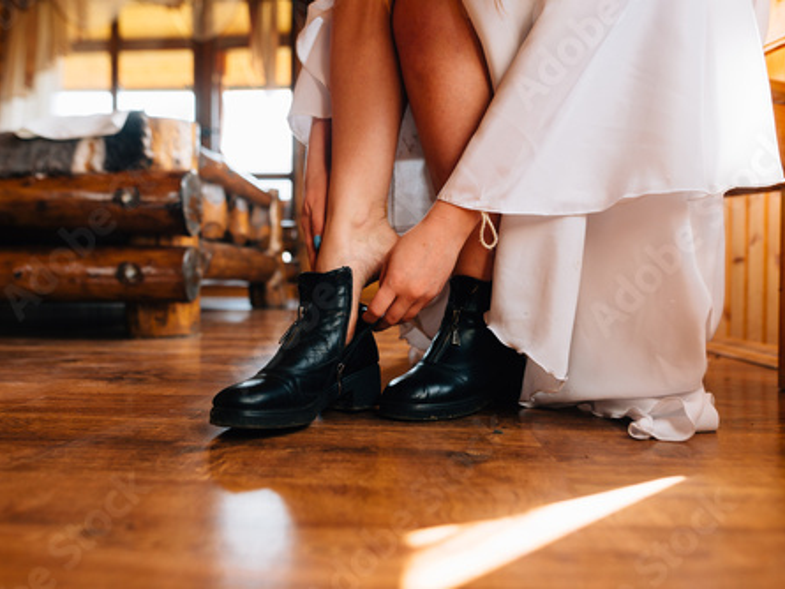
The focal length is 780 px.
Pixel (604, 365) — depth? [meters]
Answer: 1.080 m
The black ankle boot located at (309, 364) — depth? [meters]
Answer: 1.015 m
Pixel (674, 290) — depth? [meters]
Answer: 1.029 m
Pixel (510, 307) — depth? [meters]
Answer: 1.058 m
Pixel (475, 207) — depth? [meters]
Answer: 1.021 m
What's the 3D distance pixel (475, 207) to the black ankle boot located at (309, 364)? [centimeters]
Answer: 29.8 cm
